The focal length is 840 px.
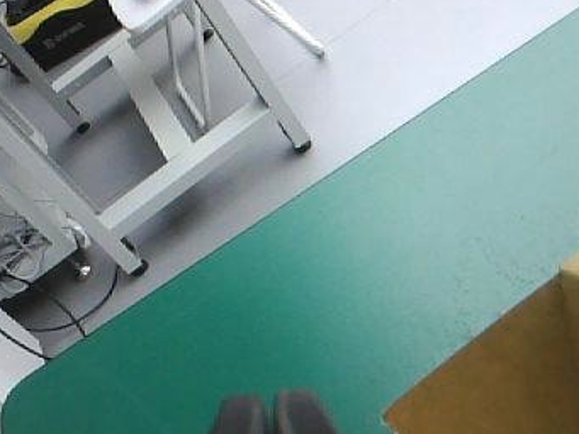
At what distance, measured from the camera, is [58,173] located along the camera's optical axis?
1843 millimetres

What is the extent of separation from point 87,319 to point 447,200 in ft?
4.793

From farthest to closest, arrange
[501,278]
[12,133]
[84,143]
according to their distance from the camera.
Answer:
1. [84,143]
2. [12,133]
3. [501,278]

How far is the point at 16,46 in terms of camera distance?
264.9 centimetres

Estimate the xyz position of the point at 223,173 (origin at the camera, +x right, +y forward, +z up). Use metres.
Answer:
(-0.168, 2.123, 0.110)

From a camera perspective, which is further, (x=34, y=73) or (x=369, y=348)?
(x=34, y=73)

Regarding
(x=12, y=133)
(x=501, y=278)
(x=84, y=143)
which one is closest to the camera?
(x=501, y=278)

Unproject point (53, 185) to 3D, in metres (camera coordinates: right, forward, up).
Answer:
(-0.509, 1.796, 0.068)

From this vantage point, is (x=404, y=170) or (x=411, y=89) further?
(x=411, y=89)

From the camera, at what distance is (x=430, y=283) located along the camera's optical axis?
608 millimetres

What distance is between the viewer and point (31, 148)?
1738mm

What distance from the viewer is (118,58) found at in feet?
9.160

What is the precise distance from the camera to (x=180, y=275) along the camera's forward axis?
2.462ft

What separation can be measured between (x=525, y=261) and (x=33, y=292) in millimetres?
1756

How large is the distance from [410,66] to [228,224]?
0.576 metres

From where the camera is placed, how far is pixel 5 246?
2054 mm

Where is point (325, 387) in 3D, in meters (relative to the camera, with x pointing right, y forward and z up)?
(0.025, 0.589, -0.120)

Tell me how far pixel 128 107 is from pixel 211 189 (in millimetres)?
695

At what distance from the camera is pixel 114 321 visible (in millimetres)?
752

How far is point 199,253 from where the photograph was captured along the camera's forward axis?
1941 mm

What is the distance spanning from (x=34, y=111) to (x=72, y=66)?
30.4 cm

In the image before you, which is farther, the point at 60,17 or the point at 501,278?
the point at 60,17

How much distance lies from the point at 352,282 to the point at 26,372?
1.266 m
